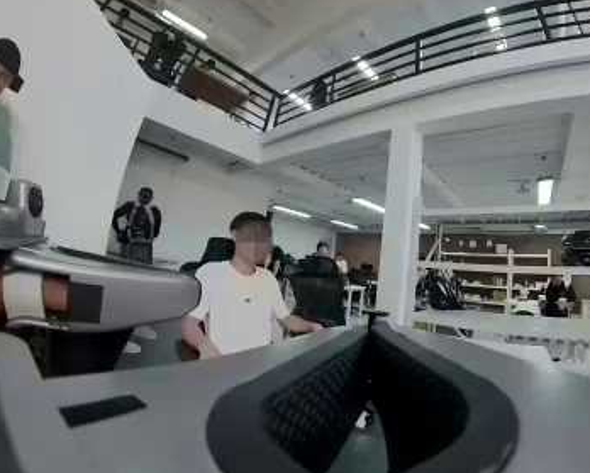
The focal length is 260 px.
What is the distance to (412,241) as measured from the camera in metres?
1.87

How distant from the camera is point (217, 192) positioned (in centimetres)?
475.4

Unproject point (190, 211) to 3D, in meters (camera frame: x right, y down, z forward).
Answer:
(-1.807, -0.404, 4.518)

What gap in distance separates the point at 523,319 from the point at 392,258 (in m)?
1.16

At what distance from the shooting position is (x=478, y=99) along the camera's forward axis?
4.651 feet

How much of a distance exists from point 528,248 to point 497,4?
16.278ft

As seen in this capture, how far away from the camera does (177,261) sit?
175.13 inches

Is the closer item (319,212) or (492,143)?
(492,143)

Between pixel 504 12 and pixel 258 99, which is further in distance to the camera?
pixel 258 99

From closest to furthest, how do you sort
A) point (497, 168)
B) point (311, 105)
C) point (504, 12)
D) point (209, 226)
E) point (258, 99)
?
1. point (504, 12)
2. point (497, 168)
3. point (311, 105)
4. point (258, 99)
5. point (209, 226)

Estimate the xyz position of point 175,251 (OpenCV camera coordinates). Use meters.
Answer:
(-2.014, 0.280, 4.422)

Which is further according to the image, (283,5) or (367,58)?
(283,5)

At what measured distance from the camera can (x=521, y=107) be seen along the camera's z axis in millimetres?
1204

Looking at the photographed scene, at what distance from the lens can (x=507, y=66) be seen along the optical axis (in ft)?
3.82

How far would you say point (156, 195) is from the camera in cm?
418.4

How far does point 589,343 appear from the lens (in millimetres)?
1299

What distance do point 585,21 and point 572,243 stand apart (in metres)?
1.98

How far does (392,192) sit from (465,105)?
0.93 meters

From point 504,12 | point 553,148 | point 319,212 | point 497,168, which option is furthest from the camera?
point 319,212

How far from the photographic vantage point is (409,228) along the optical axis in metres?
1.84

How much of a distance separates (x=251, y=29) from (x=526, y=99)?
6.34 metres

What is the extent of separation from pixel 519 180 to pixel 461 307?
2458 millimetres

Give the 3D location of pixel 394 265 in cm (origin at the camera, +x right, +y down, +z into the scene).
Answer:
(74.5, 23.7, 187.3)
